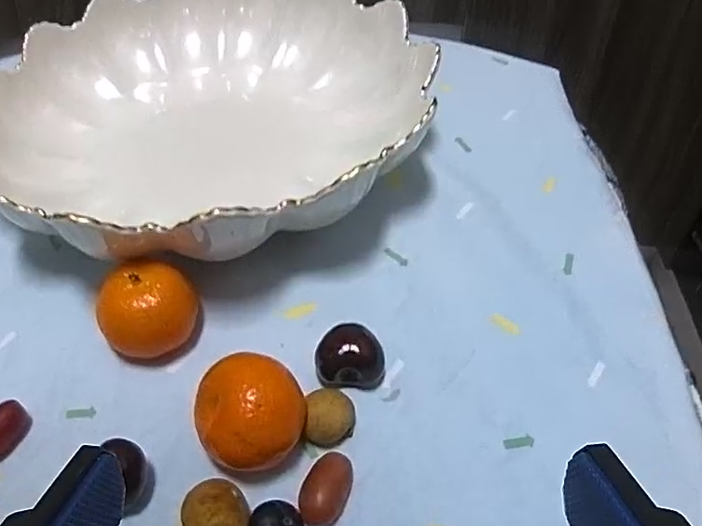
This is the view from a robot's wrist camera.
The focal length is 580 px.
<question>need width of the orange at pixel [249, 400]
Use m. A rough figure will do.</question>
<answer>Approximately 0.04 m</answer>
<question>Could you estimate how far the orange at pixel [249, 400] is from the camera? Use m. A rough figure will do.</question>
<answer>Approximately 0.21 m</answer>
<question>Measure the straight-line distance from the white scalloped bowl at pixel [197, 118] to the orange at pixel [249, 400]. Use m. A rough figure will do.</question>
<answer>Approximately 0.24 m</answer>
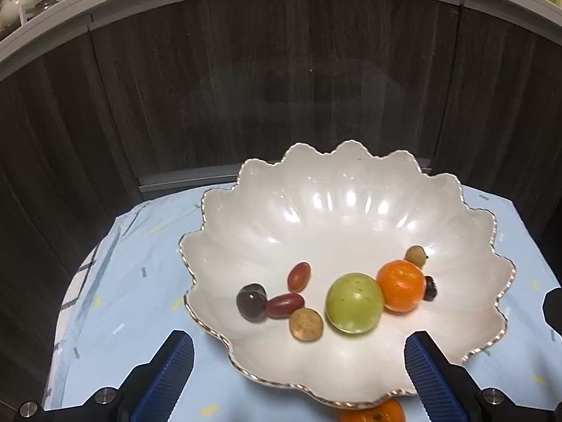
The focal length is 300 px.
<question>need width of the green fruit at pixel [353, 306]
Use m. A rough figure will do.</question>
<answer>Approximately 0.05 m</answer>
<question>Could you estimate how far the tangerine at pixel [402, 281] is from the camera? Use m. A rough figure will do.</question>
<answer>Approximately 0.24 m</answer>
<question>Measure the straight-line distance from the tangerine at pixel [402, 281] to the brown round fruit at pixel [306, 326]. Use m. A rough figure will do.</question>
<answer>Approximately 0.09 m</answer>
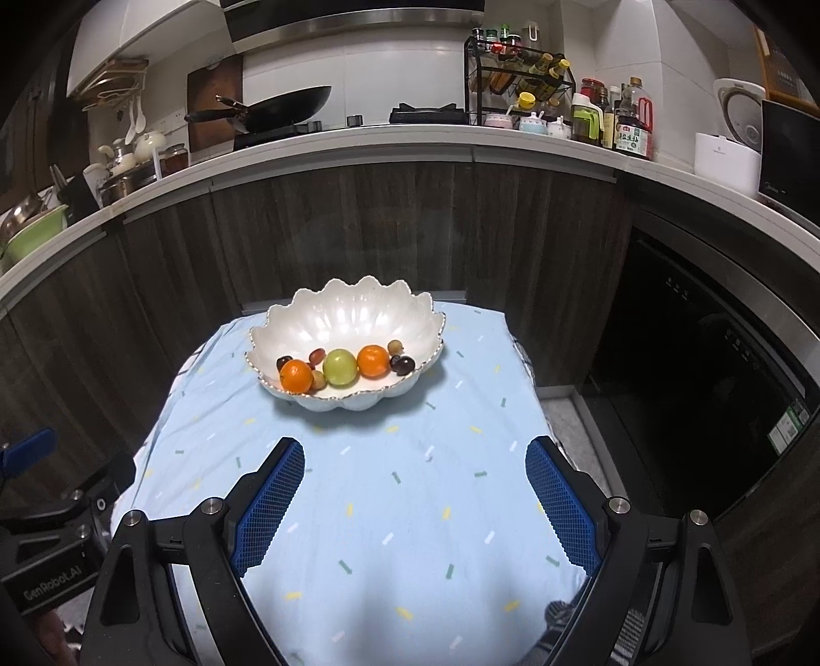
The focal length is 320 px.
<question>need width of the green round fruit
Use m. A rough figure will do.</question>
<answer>Approximately 0.05 m</answer>
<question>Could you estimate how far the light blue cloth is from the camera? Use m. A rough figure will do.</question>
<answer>Approximately 0.25 m</answer>
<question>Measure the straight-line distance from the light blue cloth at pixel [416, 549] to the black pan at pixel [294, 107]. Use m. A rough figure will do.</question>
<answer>Approximately 0.98 m</answer>
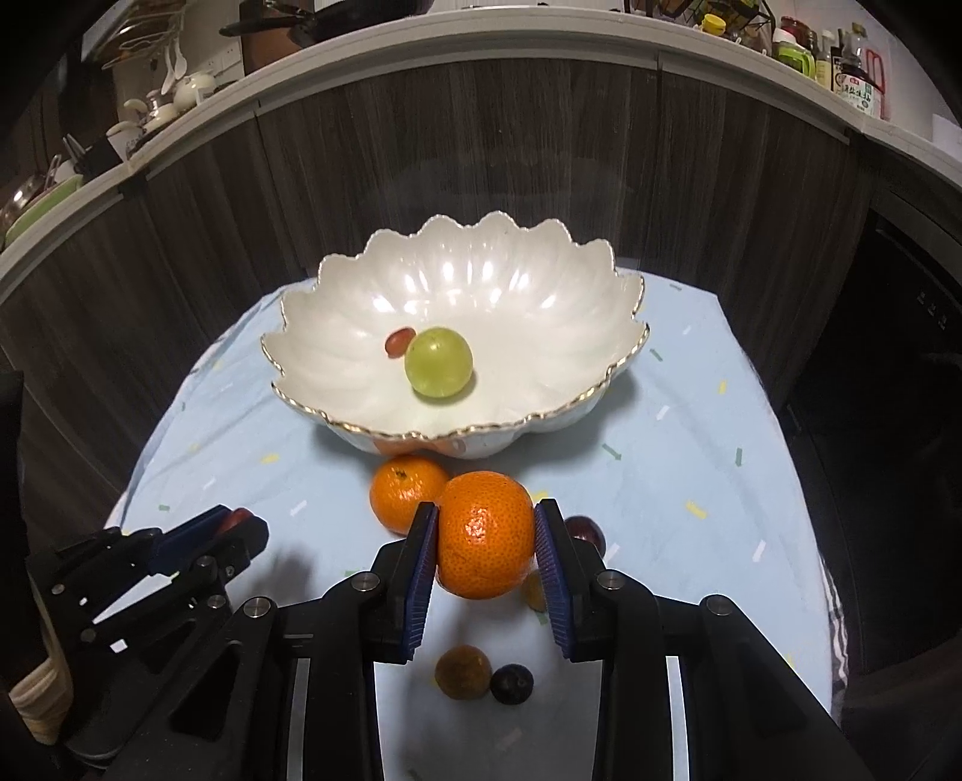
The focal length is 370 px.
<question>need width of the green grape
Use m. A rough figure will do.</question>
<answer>Approximately 0.05 m</answer>
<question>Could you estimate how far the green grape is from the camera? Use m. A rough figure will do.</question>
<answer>Approximately 0.24 m</answer>
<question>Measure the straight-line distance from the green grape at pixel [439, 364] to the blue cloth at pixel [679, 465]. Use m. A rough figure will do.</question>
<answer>Approximately 0.17 m</answer>
